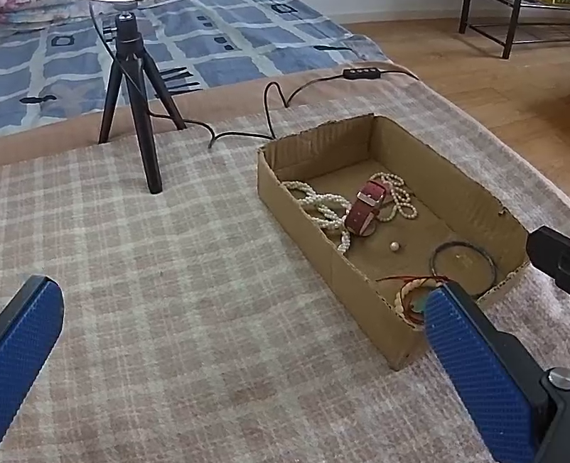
Query: Any idea how far the checked blanket at pixel (110,264) is from the cardboard box at pixel (444,165)? Round it. Write numbers in words.
Result: thirty-six centimetres
Query: Taking 70 centimetres as the threshold, is the checked blanket at pixel (110,264) beyond it from the camera? (yes/no)
Result: no
Query: From where the camera sits, does the cardboard box at pixel (444,165) lie nearer than pixel (310,77)? (yes/no)
Result: yes
Query: Determine whether pixel (407,77) is positioned at a distance of less than 49 centimetres from the camera. (yes/no)
Result: no
Query: Quick one: depth of pixel (106,205)? Round it. Write numbers in words.
Result: forty-six centimetres
